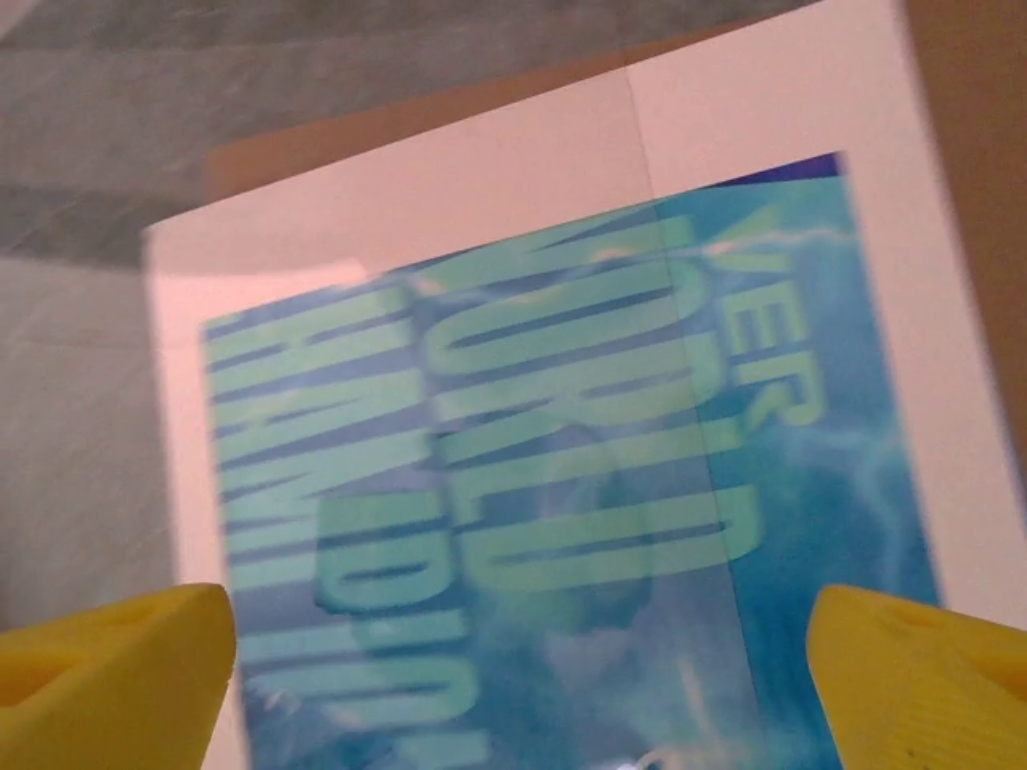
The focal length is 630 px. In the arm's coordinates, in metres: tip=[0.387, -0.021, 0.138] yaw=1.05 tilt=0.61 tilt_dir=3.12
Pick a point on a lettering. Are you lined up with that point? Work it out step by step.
Lettering: pixel (602, 565)
Spot straight below the gripper: (638, 511)
Offset right in the image ≈ -0.012 m
Offset up in the image ≈ -0.019 m
Image right, in the arm's axes = (cos(yaw), sin(yaw)) = (cos(1.05), sin(1.05)) = (0.498, 0.867)
Image up, in the arm's axes = (-sin(yaw), cos(yaw)) = (-0.867, 0.498)
Move = offset right * image right + offset up * image up = -0.012 * (0.498, 0.867) + (-0.019) * (-0.867, 0.498) = (0.010, -0.020) m
Goal = tip + move = (0.387, -0.021) + (0.010, -0.020) = (0.397, -0.041) m
Length of the move = sqrt(0.010^2 + (-0.020)^2) = 0.022 m
Lined up (within 0.02 m)? 0.022 >= 0.02, so no
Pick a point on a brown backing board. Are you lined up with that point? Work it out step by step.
Brown backing board: pixel (466, 105)
Spot straight below the gripper: (638, 511)
Offset right in the image ≈ -0.063 m
Offset up in the image ≈ 0.152 m
Image right, in the arm's axes = (cos(yaw), sin(yaw)) = (cos(1.05), sin(1.05)) = (0.498, 0.867)
Image up, in the arm's axes = (-sin(yaw), cos(yaw)) = (-0.867, 0.498)
Move = offset right * image right + offset up * image up = -0.063 * (0.498, 0.867) + 0.152 * (-0.867, 0.498) = (-0.163, 0.021) m
Goal = tip + move = (0.387, -0.021) + (-0.163, 0.021) = (0.224, 0.000) m
Length of the move = sqrt((-0.163)^2 + 0.021^2) = 0.164 m
Lined up (within 0.02 m)? 0.164 >= 0.02, so no
